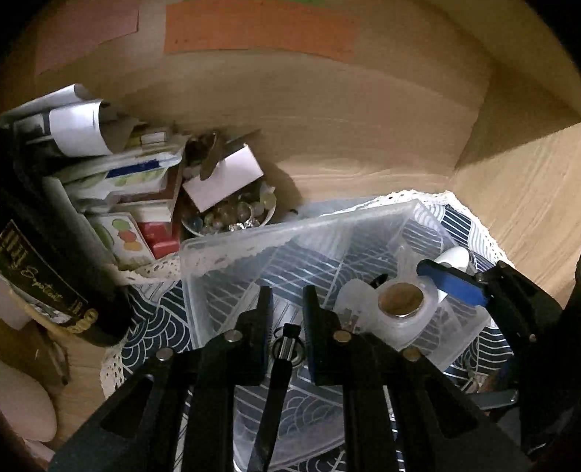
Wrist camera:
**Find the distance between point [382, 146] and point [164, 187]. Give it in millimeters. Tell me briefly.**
Between point [382, 146] and point [164, 187], the distance is 301 millimetres.

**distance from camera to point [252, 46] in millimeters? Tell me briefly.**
The distance between the lens and point [252, 46] is 164 millimetres.

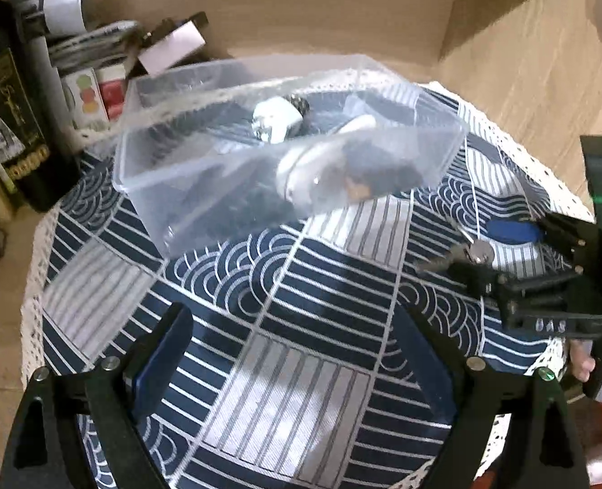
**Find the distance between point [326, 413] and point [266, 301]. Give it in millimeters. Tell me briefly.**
Between point [326, 413] and point [266, 301], the distance is 74 millimetres.

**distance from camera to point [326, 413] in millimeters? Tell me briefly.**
The distance between the lens and point [326, 413] is 125 millimetres.

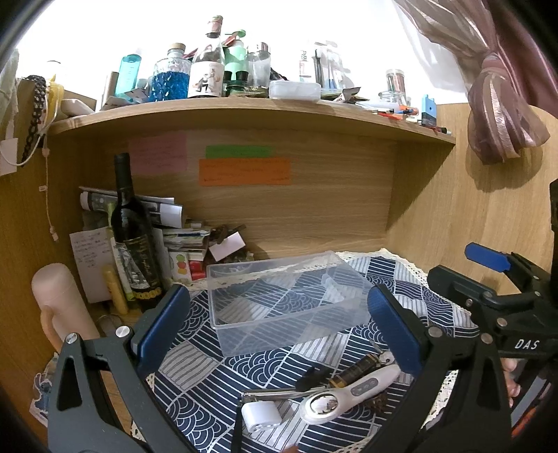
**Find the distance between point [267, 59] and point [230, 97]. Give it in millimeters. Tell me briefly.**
Between point [267, 59] and point [230, 97], the distance is 172 millimetres.

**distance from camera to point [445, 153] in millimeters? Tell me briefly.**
The distance between the lens and point [445, 153] is 352 millimetres.

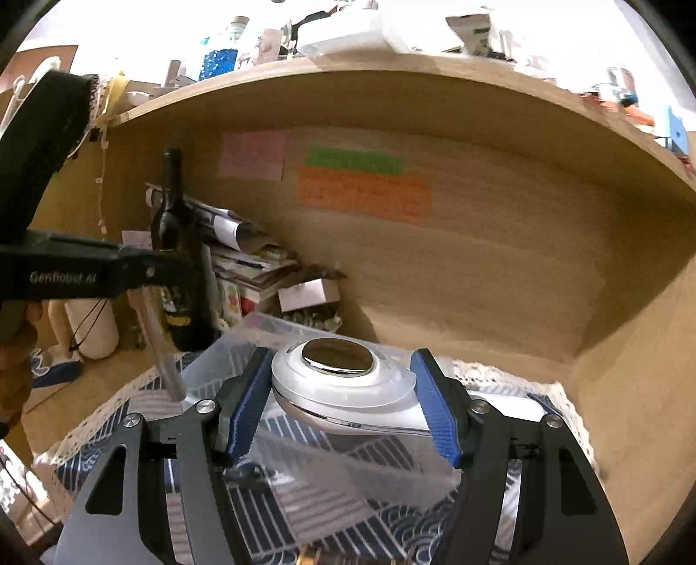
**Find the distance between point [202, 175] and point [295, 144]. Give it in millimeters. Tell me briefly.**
Between point [202, 175] and point [295, 144], the distance is 220 millimetres.

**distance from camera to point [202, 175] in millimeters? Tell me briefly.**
The distance between the lens and point [202, 175] is 451 millimetres.

